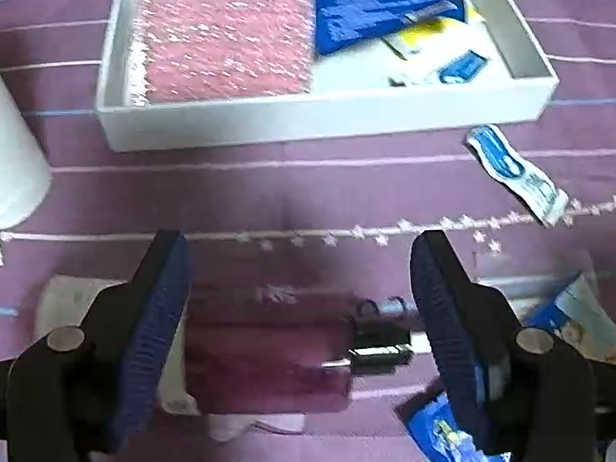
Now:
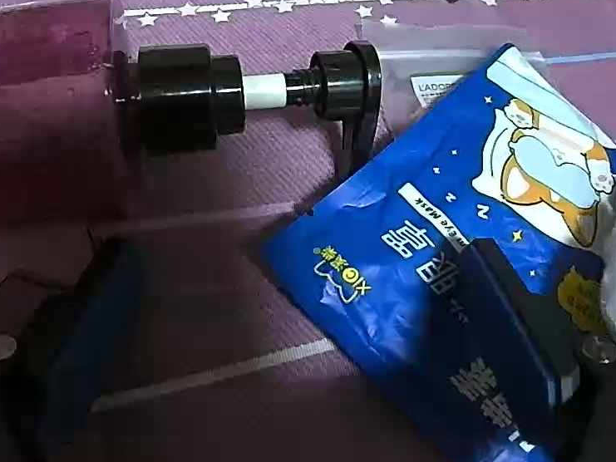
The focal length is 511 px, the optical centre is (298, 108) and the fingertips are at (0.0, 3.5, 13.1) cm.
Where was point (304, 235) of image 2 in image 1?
[430, 413]
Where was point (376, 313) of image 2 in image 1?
[462, 457]
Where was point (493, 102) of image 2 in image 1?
[555, 324]
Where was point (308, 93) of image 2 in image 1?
[444, 346]
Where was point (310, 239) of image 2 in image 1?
[433, 415]
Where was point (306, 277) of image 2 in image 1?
[428, 435]
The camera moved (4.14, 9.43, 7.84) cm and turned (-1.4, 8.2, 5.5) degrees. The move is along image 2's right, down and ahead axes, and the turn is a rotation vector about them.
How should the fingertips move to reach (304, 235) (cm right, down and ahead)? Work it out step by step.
Match in image 1: (430, 413)
Lens distortion: too large to triangulate
Depth ≈ 12.4 cm
Right of the camera = (x − centre x) × depth / focal length = (304 − 298) × 12.4 / 511 = 0.1 cm
Down from the camera = (y − centre y) × depth / focal length = (235 − 108) × 12.4 / 511 = 3.1 cm
Offset = (right, down, depth) − fingertips = (0.1, 3.1, 12.4) − (0.0, 3.5, 13.1) = (0.1, -0.4, -0.7) cm
Would the fingertips close on that exact spot? yes
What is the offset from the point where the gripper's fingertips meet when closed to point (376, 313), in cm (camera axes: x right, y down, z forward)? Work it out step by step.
Match in image 1: (462, 457)
Lens distortion: too large to triangulate
Depth ≈ 11.4 cm
Right of the camera ≈ 1.9 cm
Down from the camera ≈ 4.9 cm
Offset = (right, down, depth) − fingertips = (1.9, 4.9, 11.4) − (0.0, 3.5, 13.1) = (1.9, 1.4, -1.7) cm
Would the fingertips close on that exact spot? yes
